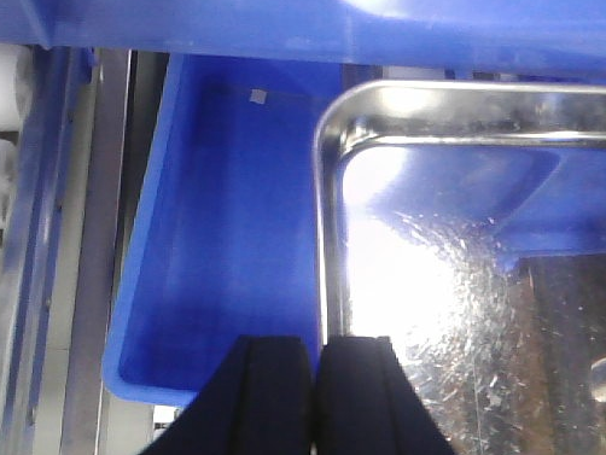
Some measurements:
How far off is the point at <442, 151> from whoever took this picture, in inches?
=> About 9.1 in.
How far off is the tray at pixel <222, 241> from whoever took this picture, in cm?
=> About 70.4 cm.
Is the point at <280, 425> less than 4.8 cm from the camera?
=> No.
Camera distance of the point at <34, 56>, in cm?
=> About 22.6 cm.
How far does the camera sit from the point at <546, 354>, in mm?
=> About 224 mm.
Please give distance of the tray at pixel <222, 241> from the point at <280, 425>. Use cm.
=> About 62.3 cm.
